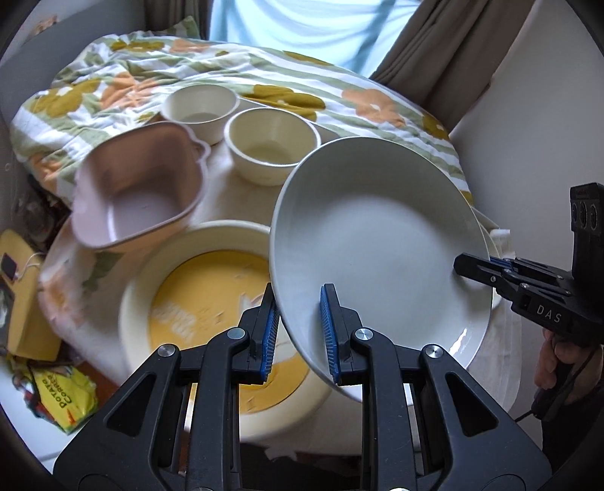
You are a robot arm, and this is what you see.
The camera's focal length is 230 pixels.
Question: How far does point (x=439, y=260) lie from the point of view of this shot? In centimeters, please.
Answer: approx. 17.0cm

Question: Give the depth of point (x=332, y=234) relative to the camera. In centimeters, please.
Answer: approx. 14.8cm

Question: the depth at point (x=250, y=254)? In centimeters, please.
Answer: approx. 23.5cm

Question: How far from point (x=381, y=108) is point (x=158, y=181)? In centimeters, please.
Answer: approx. 93.5cm

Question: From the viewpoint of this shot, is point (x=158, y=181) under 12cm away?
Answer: no

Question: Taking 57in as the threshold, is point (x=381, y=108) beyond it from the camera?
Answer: no

